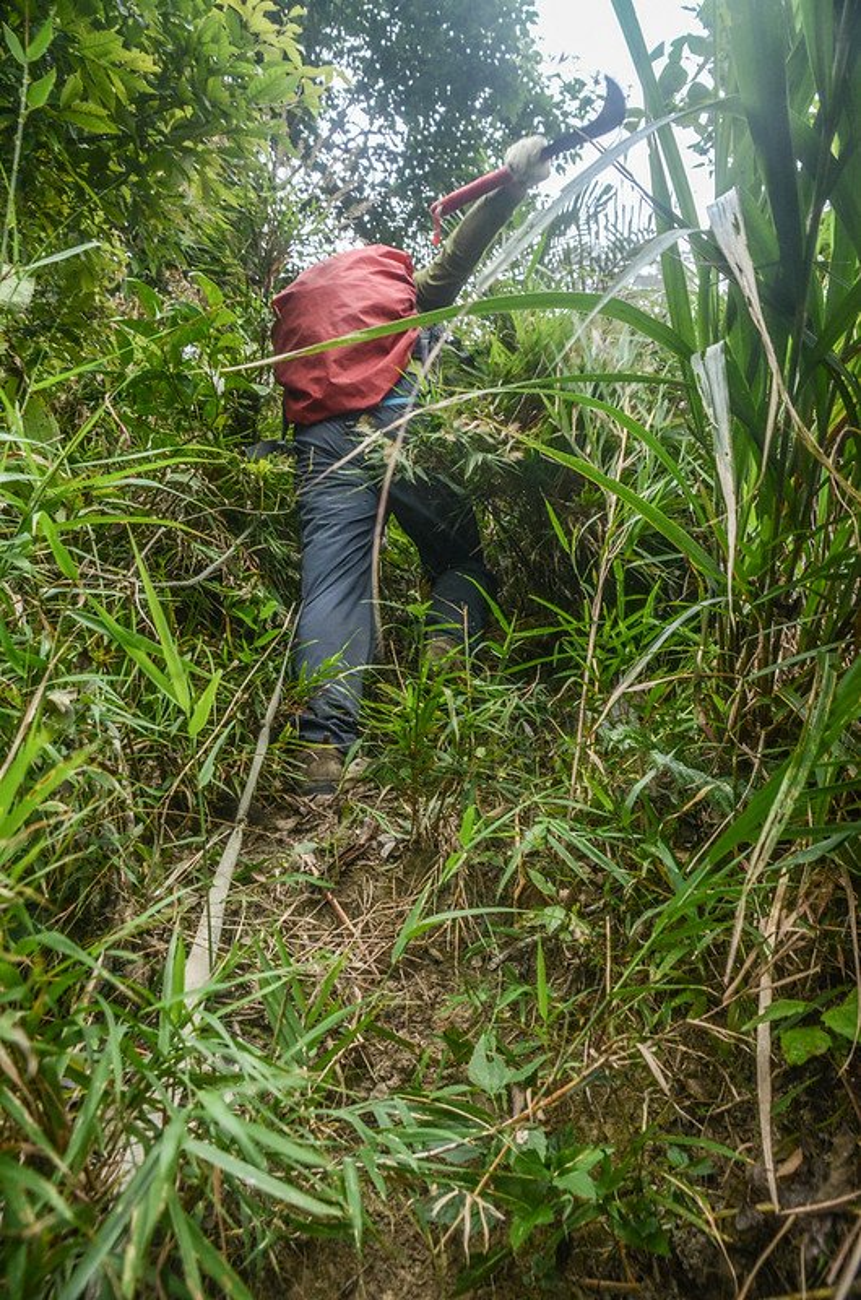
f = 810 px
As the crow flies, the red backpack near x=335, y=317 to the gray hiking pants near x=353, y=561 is 0.69 metres.
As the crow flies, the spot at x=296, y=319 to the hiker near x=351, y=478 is 0.51 metres.
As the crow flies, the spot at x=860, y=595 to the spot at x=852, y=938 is 0.43 metres.
